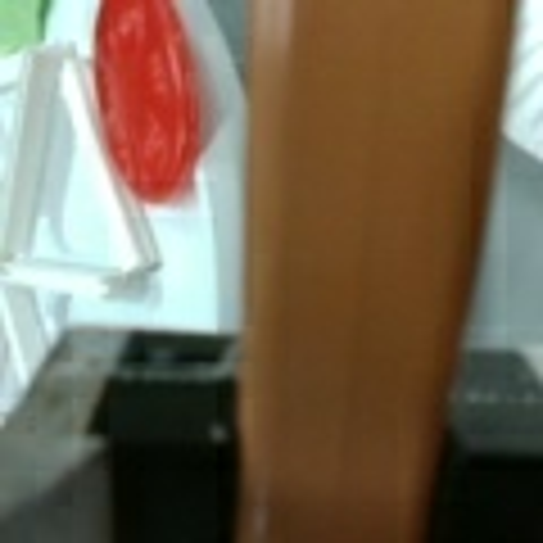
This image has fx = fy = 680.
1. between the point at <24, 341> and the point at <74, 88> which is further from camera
I'd go with the point at <24, 341>.
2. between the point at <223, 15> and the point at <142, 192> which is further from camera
I'd go with the point at <223, 15>.
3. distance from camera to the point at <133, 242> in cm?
About 22.2cm from the camera.
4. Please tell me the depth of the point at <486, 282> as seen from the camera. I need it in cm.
About 23.7cm.
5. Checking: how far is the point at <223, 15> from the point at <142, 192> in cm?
Looks like 12.4cm.
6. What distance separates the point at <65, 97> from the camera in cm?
24.2cm.
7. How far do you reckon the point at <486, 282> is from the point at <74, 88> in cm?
They're about 15.6cm apart.
